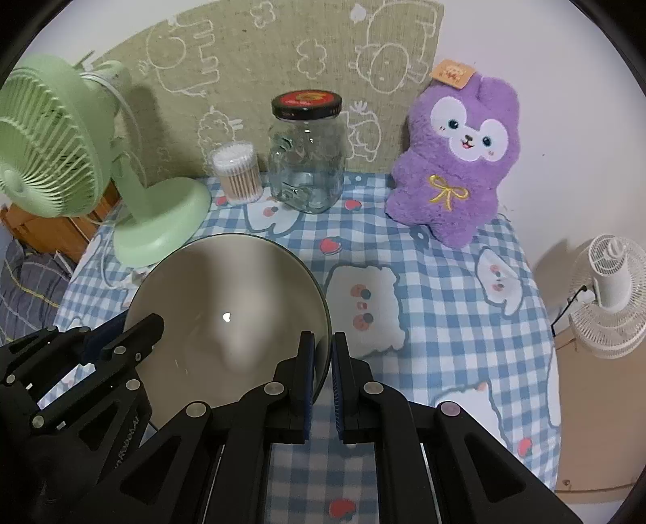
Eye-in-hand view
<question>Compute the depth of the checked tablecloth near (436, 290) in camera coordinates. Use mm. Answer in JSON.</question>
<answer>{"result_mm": 243}</answer>
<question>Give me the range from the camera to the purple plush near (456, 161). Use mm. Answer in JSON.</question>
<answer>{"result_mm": 205}</answer>
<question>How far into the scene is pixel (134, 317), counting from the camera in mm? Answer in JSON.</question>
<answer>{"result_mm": 125}</answer>
